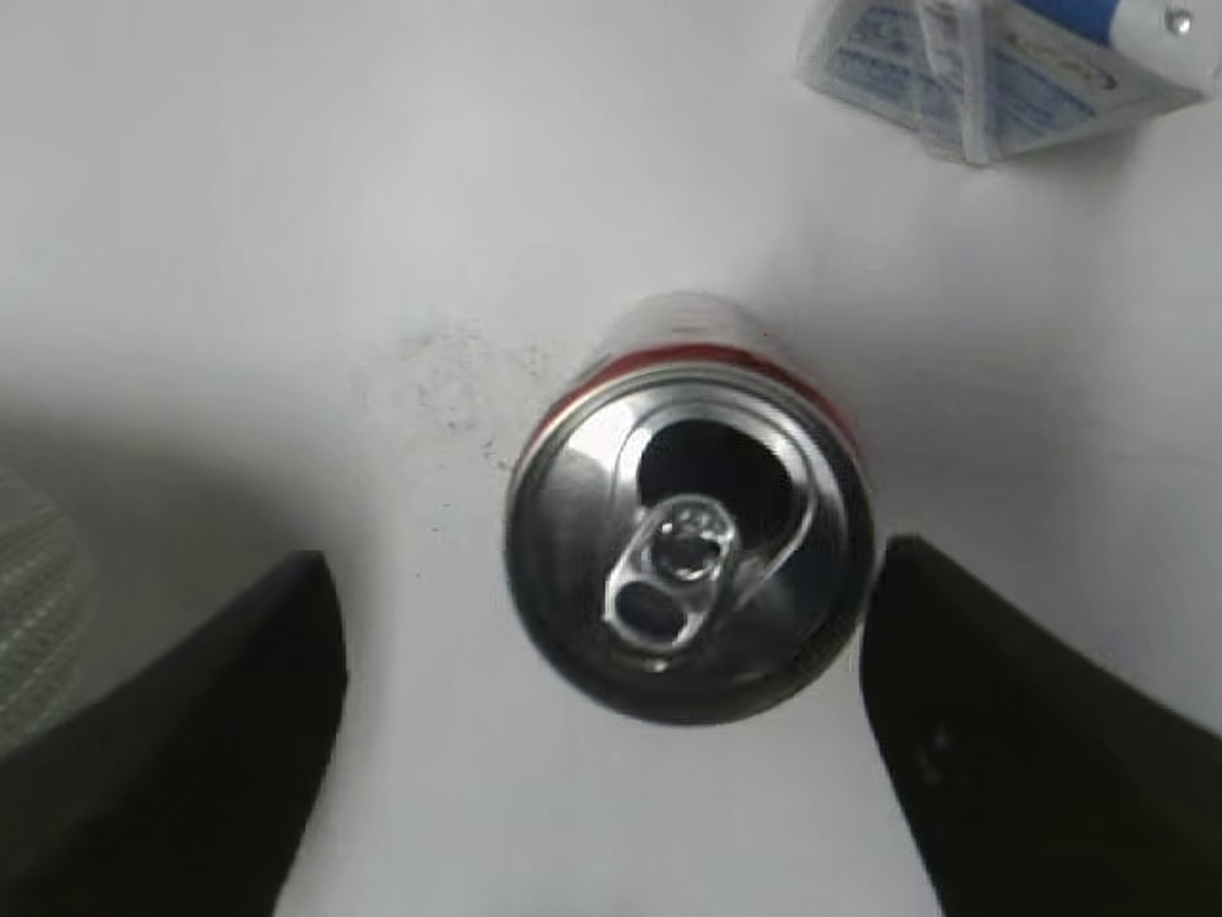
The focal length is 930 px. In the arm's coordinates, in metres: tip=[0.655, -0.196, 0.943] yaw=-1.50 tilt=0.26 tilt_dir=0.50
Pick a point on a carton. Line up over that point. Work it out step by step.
Carton: pixel (993, 65)
Going straight down, the gripper lands at: (615, 578)
Gap right in the image: about 0.068 m
Gap up in the image: about 0.081 m
Image right, in the arm's axes = (cos(yaw), sin(yaw)) = (cos(-1.50), sin(-1.50)) = (0.071, -0.997)
Image up, in the arm's axes = (-sin(yaw), cos(yaw)) = (0.997, 0.071)
Move = gap right * image right + gap up * image up = 0.068 * (0.071, -0.997) + 0.081 * (0.997, 0.071) = (0.086, -0.062) m
Goal = tip + move = (0.655, -0.196) + (0.086, -0.062) = (0.741, -0.258) m
Distance to move = sqrt(0.086^2 + (-0.062)^2) = 0.106 m
Lined up before moving (within 0.02 m)? 0.106 >= 0.02, so no
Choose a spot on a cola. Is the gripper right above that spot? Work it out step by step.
Cola: pixel (692, 554)
Going straight down, the gripper lands at: (615, 578)
Gap right in the image: about 0.011 m
Gap up in the image: about 0.004 m
Image right, in the arm's axes = (cos(yaw), sin(yaw)) = (cos(-1.50), sin(-1.50)) = (0.071, -0.997)
Image up, in the arm's axes = (-sin(yaw), cos(yaw)) = (0.997, 0.071)
Move = gap right * image right + gap up * image up = 0.011 * (0.071, -0.997) + 0.004 * (0.997, 0.071) = (0.005, -0.011) m
Goal = tip + move = (0.655, -0.196) + (0.005, -0.011) = (0.660, -0.207) m
Distance to move = sqrt(0.005^2 + (-0.011)^2) = 0.012 m
Lined up (within 0.02 m)? 0.012 < 0.02, so yes
